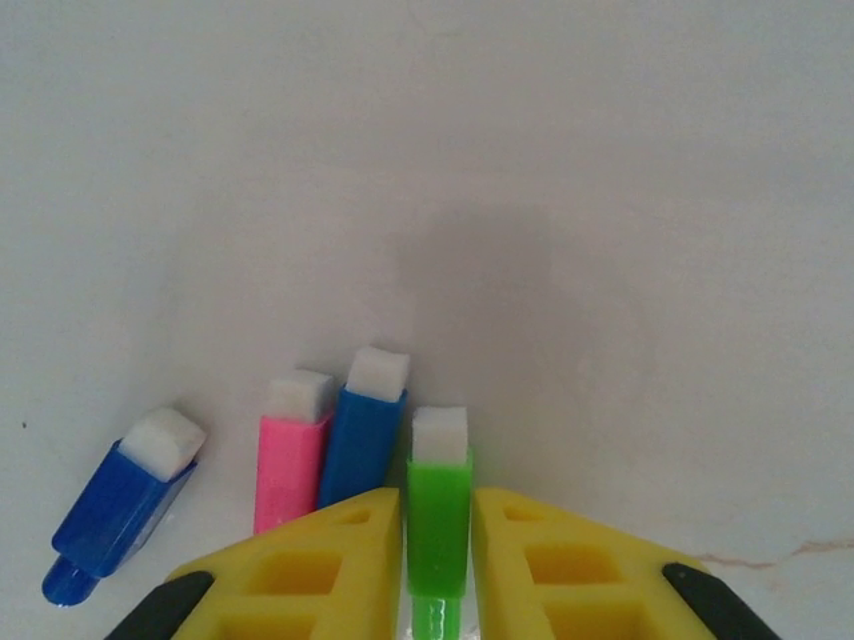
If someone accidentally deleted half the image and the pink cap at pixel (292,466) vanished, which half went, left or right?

left

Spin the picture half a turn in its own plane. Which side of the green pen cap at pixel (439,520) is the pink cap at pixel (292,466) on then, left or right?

right

